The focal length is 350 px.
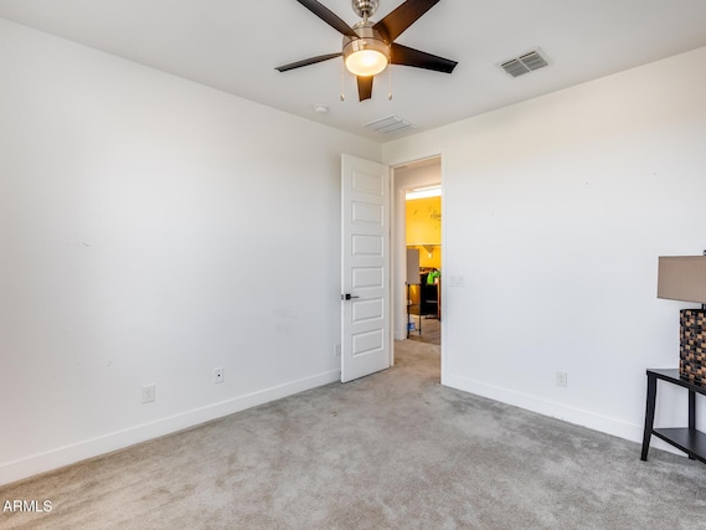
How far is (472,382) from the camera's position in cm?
355

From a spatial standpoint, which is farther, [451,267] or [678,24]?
[451,267]

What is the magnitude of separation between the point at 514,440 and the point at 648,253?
5.50ft

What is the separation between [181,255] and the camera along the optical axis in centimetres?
287

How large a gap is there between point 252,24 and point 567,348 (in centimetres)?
332

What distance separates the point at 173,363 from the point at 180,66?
2267mm

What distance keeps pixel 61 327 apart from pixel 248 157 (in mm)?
1913

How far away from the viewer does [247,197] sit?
3252mm

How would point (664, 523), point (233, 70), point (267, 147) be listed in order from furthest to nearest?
point (267, 147), point (233, 70), point (664, 523)

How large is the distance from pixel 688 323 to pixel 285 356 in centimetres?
311

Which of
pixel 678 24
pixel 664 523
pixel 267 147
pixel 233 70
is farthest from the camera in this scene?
pixel 267 147

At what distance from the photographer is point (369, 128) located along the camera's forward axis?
3.91 metres

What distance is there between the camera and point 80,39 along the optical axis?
2362 mm

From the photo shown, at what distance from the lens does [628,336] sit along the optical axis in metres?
2.61

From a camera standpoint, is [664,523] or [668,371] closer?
[664,523]

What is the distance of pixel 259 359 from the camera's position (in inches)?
131

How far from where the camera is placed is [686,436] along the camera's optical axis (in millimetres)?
2206

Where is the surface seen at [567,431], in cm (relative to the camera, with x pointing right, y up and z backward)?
(168, -130, -274)

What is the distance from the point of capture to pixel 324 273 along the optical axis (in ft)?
12.6

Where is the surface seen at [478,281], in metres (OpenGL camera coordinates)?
(1.26, -0.16, -3.52)

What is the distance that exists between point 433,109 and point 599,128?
1390mm

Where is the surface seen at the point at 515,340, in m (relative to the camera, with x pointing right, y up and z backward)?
(1.51, -0.70, -3.26)
